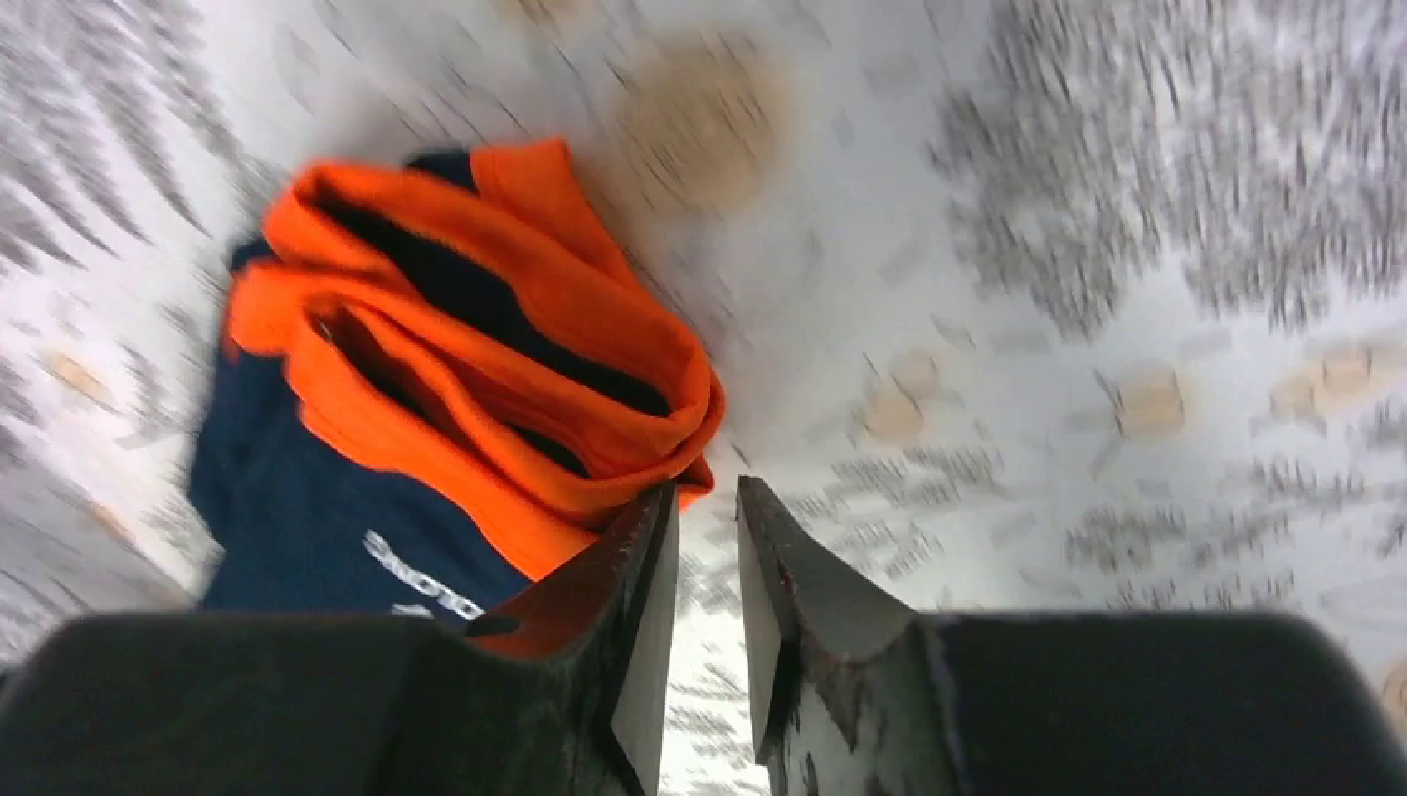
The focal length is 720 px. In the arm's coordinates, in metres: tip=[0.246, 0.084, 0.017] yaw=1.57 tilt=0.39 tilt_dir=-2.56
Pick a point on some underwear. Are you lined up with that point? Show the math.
Underwear: pixel (467, 388)
Where the gripper would land: (711, 480)
Error right in the picture ≈ -0.040 m
Error up in the picture ≈ 0.029 m
Picture right, in the arm's axes = (cos(yaw), sin(yaw)) = (cos(1.57), sin(1.57)) = (0.001, 1.000)
Picture up, in the arm's axes = (-sin(yaw), cos(yaw)) = (-1.000, 0.001)
Move = error right · picture right + error up · picture up = -0.040 · (0.001, 1.000) + 0.029 · (-1.000, 0.001) = (-0.029, -0.040) m
Target = tip + move = (0.246, 0.084) + (-0.029, -0.040) = (0.217, 0.044) m
Length of the move = √((-0.029)² + (-0.040)²) = 0.049 m
Lined up (within 0.02 m)? 0.049 ≥ 0.02, so no
